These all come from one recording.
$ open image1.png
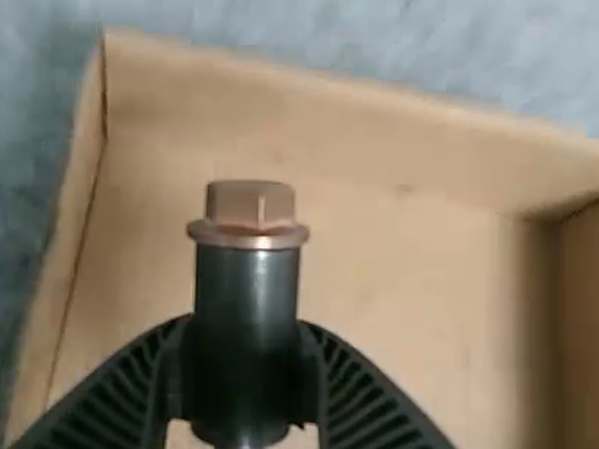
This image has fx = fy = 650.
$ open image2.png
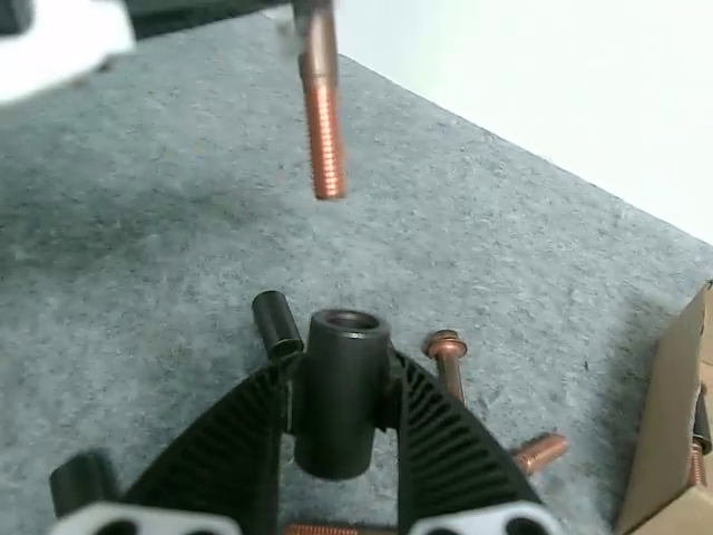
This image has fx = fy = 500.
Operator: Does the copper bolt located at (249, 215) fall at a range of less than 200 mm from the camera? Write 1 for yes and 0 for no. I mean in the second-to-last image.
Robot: 1
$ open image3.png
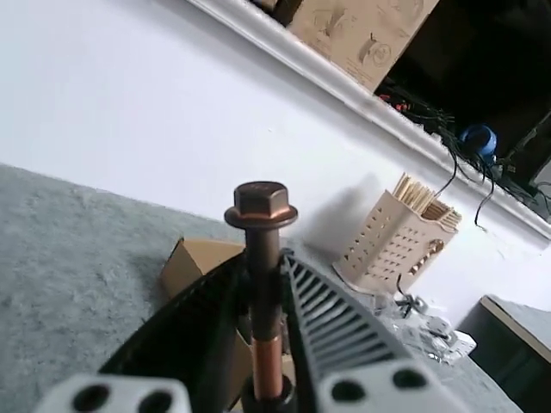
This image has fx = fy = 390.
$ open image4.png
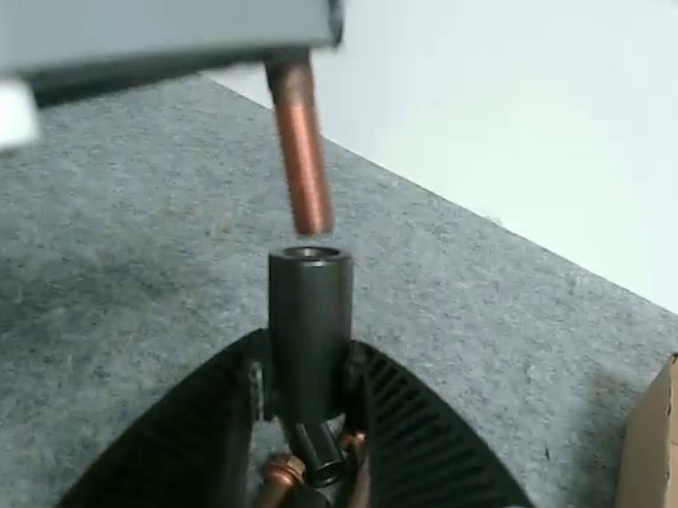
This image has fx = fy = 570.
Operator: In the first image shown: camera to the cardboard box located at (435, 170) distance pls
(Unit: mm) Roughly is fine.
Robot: 198 mm
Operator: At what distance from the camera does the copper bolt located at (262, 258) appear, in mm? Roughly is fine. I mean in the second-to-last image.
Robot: 122 mm
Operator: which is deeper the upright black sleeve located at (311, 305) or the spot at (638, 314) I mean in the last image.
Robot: The spot at (638, 314)
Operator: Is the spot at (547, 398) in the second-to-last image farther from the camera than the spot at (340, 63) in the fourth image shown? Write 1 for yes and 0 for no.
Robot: 1
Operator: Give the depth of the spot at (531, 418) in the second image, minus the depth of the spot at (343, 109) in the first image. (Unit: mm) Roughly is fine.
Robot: 73 mm
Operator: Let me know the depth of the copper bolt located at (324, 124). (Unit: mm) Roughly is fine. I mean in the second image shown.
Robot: 137 mm
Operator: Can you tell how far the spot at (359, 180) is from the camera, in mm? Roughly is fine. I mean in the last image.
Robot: 500 mm
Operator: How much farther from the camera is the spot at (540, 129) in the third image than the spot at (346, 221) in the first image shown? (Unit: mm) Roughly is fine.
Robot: 749 mm
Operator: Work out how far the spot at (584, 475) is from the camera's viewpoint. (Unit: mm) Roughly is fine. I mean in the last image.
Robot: 278 mm
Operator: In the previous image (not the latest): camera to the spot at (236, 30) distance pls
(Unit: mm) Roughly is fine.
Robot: 433 mm
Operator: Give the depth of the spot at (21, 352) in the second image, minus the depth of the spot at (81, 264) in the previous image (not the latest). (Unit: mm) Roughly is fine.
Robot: -115 mm
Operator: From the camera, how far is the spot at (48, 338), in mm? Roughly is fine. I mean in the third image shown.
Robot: 255 mm
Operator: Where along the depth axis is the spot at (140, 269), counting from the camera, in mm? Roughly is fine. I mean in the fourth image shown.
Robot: 333 mm
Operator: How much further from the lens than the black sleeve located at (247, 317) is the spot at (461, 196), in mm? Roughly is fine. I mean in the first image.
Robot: 103 mm
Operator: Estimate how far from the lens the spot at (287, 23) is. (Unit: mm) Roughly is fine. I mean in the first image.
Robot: 235 mm
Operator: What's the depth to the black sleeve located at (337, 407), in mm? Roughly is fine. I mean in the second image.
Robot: 114 mm
